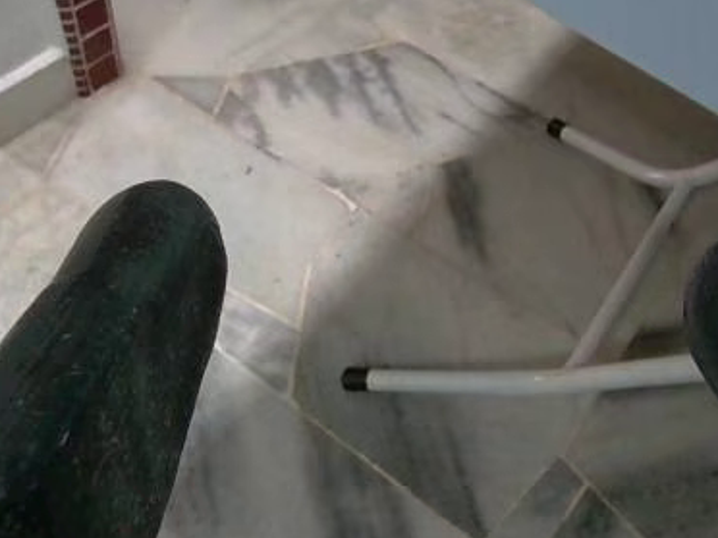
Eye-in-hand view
which farther the spot at (x=462, y=216) or the spot at (x=435, y=481): The spot at (x=462, y=216).
farther target (the spot at (x=249, y=76), the spot at (x=410, y=467)): The spot at (x=249, y=76).
depth at the spot at (x=55, y=20): 918 mm.
Euclidean distance the spot at (x=435, y=481) to the spot at (x=321, y=359): 180 mm.
sensor-to-spot at (x=373, y=164) distance: 1018 mm.
